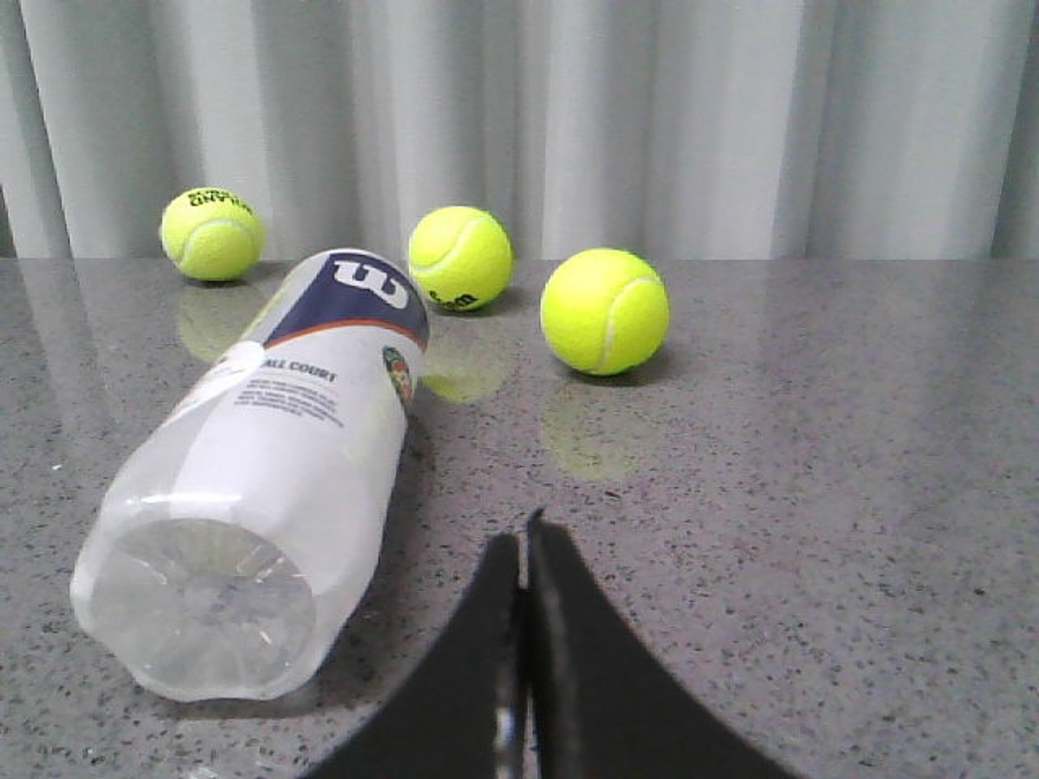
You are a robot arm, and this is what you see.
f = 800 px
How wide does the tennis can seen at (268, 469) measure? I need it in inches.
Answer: 2.8 inches.
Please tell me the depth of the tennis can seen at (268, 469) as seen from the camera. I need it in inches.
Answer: 8.0 inches.
